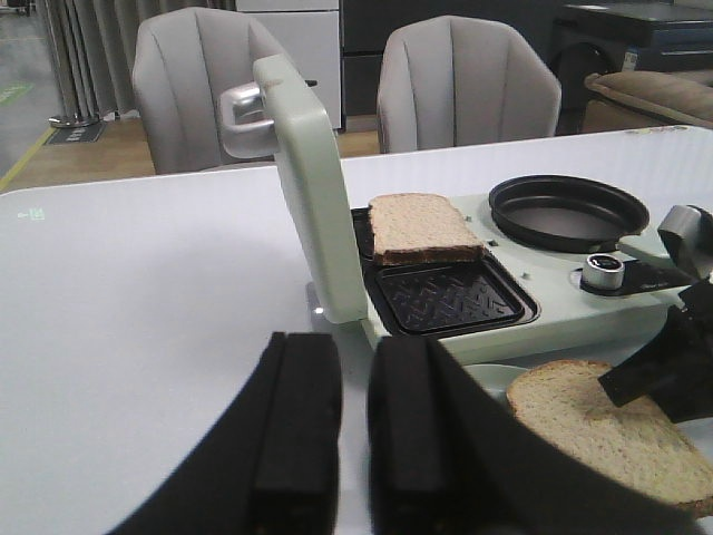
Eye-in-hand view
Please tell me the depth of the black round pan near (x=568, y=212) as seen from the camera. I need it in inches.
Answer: 24.9
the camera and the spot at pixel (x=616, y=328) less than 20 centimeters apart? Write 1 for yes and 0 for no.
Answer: 0
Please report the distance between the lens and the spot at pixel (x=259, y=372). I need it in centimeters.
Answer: 9.6
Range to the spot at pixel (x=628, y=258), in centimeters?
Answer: 53.6
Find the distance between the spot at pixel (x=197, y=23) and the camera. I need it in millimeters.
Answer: 1658
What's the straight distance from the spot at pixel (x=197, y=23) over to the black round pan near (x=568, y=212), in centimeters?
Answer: 140.2
